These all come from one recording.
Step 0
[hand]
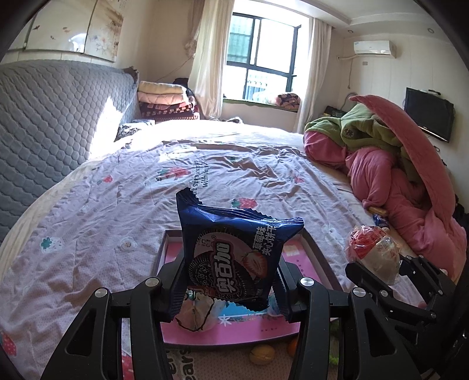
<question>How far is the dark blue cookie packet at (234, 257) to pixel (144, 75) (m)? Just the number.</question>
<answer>2.756</answer>
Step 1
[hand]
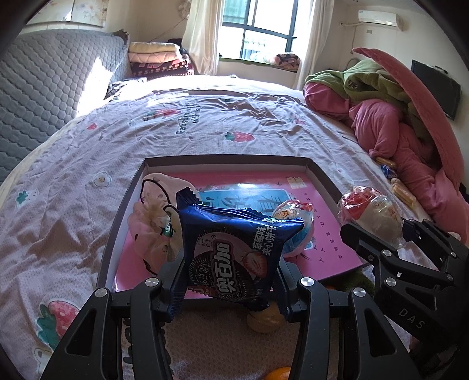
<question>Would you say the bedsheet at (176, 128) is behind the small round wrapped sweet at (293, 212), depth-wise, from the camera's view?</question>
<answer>Yes.</answer>
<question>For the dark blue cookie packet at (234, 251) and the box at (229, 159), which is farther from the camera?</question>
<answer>box</answer>
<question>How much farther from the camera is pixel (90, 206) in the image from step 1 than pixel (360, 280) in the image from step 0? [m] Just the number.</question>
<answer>0.097</answer>
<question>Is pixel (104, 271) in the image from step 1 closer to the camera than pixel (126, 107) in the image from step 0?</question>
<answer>Yes.</answer>
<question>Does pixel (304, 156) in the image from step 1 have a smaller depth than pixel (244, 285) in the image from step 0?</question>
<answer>No.</answer>
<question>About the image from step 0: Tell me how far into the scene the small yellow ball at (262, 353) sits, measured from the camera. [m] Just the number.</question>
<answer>0.165</answer>
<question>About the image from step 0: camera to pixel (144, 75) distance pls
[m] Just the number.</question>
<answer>1.835</answer>
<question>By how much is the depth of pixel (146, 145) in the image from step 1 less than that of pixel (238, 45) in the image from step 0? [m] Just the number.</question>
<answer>2.127</answer>
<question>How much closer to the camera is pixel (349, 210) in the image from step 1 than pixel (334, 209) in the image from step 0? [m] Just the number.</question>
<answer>0.386</answer>
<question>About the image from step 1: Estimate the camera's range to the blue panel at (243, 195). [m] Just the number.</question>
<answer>0.267</answer>
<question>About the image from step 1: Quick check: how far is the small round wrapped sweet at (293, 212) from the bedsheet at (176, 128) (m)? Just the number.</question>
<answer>0.373</answer>
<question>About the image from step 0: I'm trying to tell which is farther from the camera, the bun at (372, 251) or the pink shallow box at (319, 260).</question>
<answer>pink shallow box</answer>
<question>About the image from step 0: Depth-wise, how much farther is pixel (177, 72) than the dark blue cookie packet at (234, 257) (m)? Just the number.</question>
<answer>1.965</answer>
